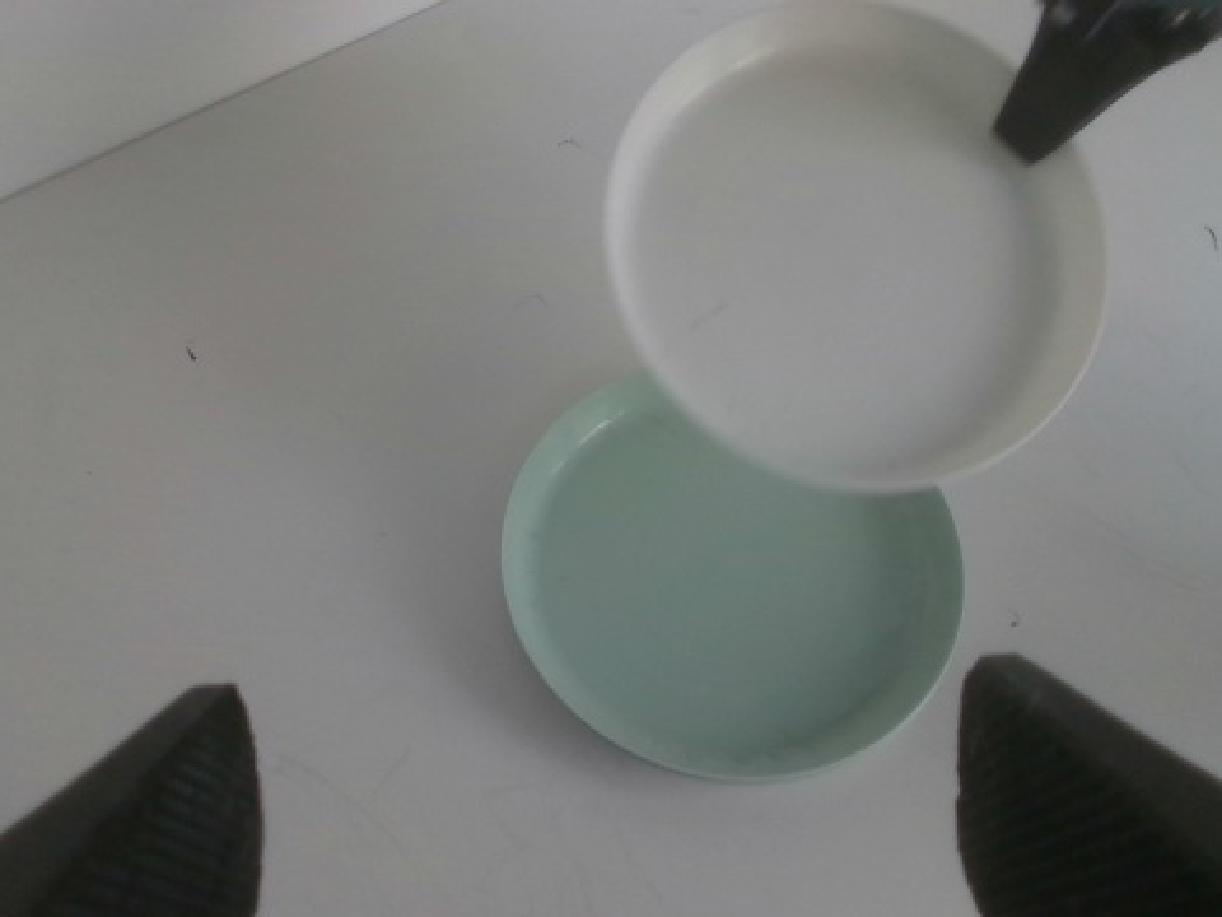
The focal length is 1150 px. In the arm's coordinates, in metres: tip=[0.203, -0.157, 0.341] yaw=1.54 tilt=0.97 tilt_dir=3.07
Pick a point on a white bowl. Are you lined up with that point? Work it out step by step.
White bowl: at (849, 243)
Where the gripper would land if lowered vertically: below the image
Gap right in the image ≈ 0.102 m
Gap up in the image ≈ 0.254 m
Image right, in the arm's axes = (cos(yaw), sin(yaw)) = (cos(1.54), sin(1.54)) = (0.031, 1.000)
Image up, in the arm's axes = (-sin(yaw), cos(yaw)) = (-1.000, 0.031)
Move = gap right · image right + gap up · image up = 0.102 · (0.031, 1.000) + 0.254 · (-1.000, 0.031) = (-0.251, 0.110) m
Target = tip + move = (0.203, -0.157) + (-0.251, 0.110) = (-0.048, -0.047) m
Distance to move = √((-0.251)² + 0.110²) = 0.274 m
Lined up (within 0.02 m)? 0.274 ≥ 0.02, so no
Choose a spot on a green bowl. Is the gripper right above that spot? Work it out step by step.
Green bowl: at (721, 612)
Where the gripper would land if lowered vertically: below the image
Gap right in the image ≈ 0.070 m
Gap up in the image ≈ 0.180 m
Image right, in the arm's axes = (cos(yaw), sin(yaw)) = (cos(1.54), sin(1.54)) = (0.031, 1.000)
Image up, in the arm's axes = (-sin(yaw), cos(yaw)) = (-1.000, 0.031)
Move = gap right · image right + gap up · image up = 0.070 · (0.031, 1.000) + 0.180 · (-1.000, 0.031) = (-0.178, 0.076) m
Target = tip + move = (0.203, -0.157) + (-0.178, 0.076) = (0.025, -0.081) m
Distance to move = √((-0.178)² + 0.076²) = 0.194 m
Lined up (within 0.02 m)? 0.194 ≥ 0.02, so no
